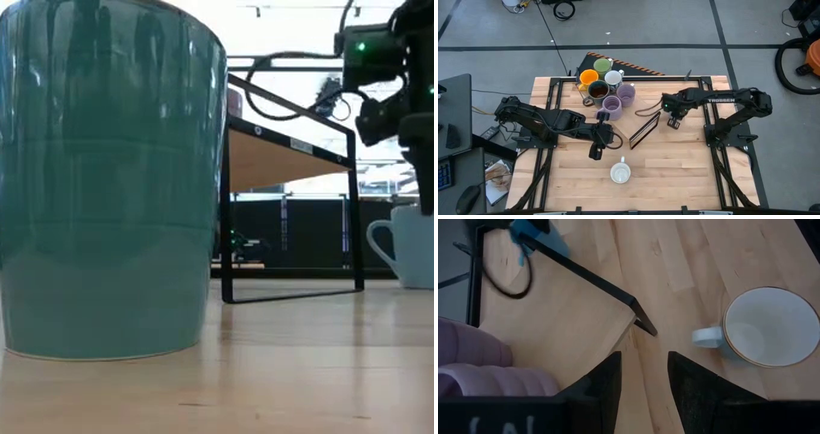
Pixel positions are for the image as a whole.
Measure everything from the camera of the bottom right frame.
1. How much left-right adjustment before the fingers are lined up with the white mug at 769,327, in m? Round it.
Just about 0.16 meters right.
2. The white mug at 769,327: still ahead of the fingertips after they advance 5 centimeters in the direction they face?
yes
